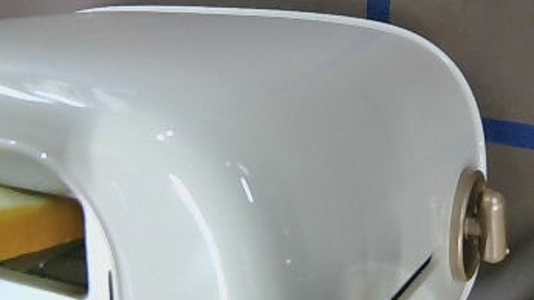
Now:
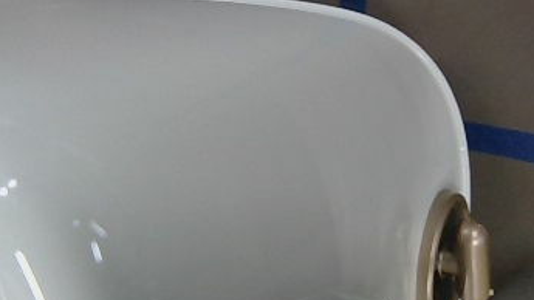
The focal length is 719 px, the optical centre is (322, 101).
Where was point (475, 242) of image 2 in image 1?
[495, 207]
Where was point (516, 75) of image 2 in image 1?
[516, 76]
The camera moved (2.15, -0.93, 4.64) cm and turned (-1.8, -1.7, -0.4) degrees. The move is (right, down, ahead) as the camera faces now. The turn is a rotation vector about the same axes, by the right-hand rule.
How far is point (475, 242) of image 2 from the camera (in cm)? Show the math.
Same point in image 1: (495, 207)
Lens distortion: small
Corrected for the turn = (495, 207) rotated by (1.8, 1.7, 0.4) degrees = (516, 186)
Parallax in y = 186 − 242 = -56 px
Pixels from centre = 186 − 101 = 85 px
Depth = (focal length × move down − pixels from centre × move ahead) / parallax = (719 × (-0.93) − 85 × 4.64) / (-56) = (-668.67 − 394.4) / (-56) = -1063.07 / (-56) = 19.0 cm
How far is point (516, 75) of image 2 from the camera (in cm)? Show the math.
Same point in image 1: (516, 76)
Lens distortion: small
Corrected for the turn = (516, 76) rotated by (1.8, 1.7, 0.4) degrees = (540, 54)
Parallax in x = 540 − 516 = 24 px
Pixels from centre = 540 − 322 = 218 px
Depth = (focal length × move right − pixels from centre × move ahead) / parallax = (719 × 2.15 − 218 × 4.64) / 24 = (1545.85 − 1011.52) / 24 = 534.33 / 24 = 22.3 cm
